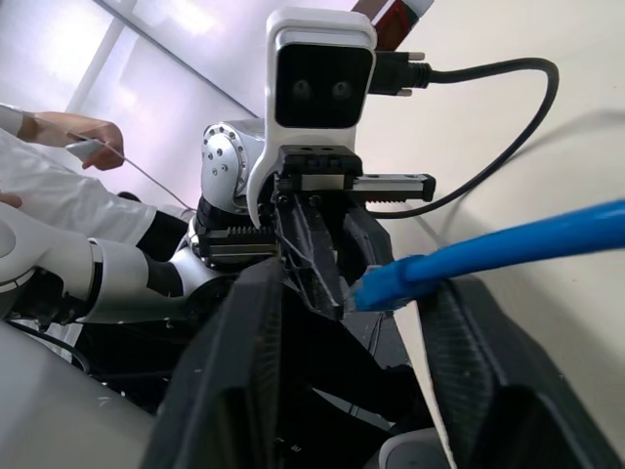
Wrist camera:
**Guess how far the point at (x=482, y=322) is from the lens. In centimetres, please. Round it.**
7 centimeters

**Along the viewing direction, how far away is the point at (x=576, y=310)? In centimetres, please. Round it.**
18 centimeters

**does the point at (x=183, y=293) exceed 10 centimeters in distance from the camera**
yep

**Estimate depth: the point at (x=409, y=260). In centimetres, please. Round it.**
8 centimeters

